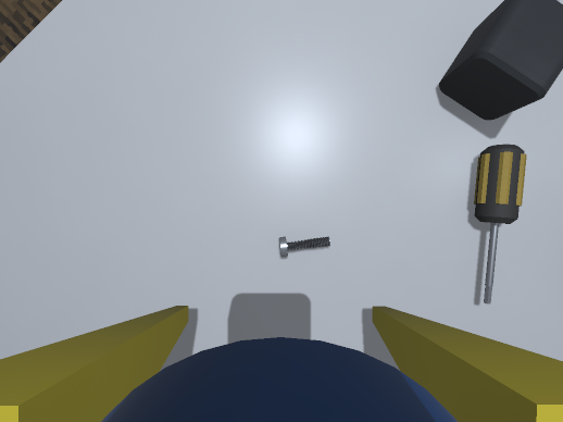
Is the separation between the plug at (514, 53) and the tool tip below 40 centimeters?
Yes.
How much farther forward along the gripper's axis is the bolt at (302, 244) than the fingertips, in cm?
1.5 centimeters from the fingertips.
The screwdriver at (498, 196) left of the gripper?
No.
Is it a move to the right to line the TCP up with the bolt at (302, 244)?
Yes.
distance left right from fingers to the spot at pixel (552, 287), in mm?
Roughly 162 millimeters to the right.
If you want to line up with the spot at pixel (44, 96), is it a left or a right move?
Left, I think.
